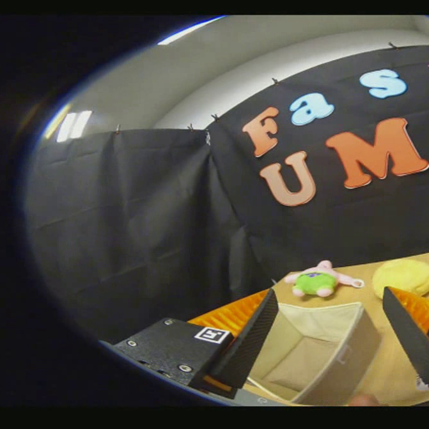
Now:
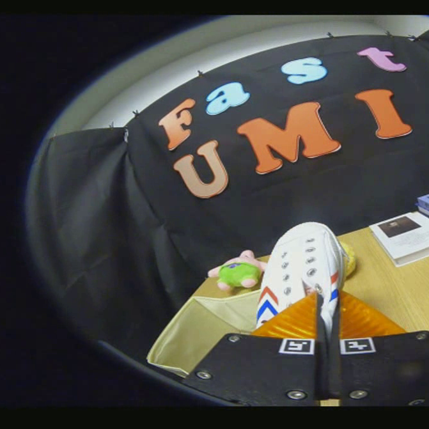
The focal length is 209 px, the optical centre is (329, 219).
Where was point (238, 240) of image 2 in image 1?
[317, 249]
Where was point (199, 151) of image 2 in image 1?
[287, 160]
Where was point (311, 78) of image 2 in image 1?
[393, 93]
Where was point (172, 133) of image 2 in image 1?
[258, 141]
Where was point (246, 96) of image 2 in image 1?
[330, 108]
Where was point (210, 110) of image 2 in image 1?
[296, 120]
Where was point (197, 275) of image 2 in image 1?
[268, 277]
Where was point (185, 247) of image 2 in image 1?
[262, 250]
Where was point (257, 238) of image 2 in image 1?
[337, 250]
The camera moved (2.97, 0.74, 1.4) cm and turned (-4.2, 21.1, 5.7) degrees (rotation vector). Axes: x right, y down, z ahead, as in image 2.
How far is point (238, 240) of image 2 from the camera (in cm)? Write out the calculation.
Same point in image 1: (317, 249)
Lens distortion: too large to triangulate
Depth: about 92.8 cm
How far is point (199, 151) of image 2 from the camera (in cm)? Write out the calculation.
Same point in image 1: (287, 160)
Lens distortion: too large to triangulate
Depth: about 77.9 cm
